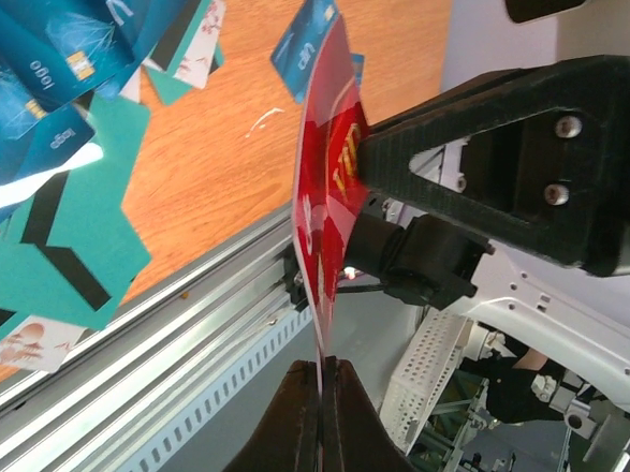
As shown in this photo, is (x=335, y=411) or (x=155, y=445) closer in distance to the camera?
(x=335, y=411)

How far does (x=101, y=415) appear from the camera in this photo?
0.28m

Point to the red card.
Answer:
(326, 204)

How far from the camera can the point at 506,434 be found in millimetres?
3398

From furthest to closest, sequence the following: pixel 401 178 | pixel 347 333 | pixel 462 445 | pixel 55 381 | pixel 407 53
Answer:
pixel 462 445, pixel 347 333, pixel 407 53, pixel 55 381, pixel 401 178

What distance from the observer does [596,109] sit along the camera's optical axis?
4.89 inches

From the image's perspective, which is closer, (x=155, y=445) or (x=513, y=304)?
(x=155, y=445)

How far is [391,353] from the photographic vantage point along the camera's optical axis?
81.0 centimetres

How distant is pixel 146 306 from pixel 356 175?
0.713 ft

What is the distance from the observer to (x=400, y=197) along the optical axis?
0.446ft

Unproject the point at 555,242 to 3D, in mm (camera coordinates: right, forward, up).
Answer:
(80, 138, -2)

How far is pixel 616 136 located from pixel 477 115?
0.04 meters

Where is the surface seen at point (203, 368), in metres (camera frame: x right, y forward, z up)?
(-0.094, 0.353, -0.111)

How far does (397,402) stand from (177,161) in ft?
2.37

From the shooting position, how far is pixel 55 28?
182mm

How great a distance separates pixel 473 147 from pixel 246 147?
7.51 inches

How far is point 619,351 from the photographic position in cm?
36.2

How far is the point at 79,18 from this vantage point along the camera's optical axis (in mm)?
188
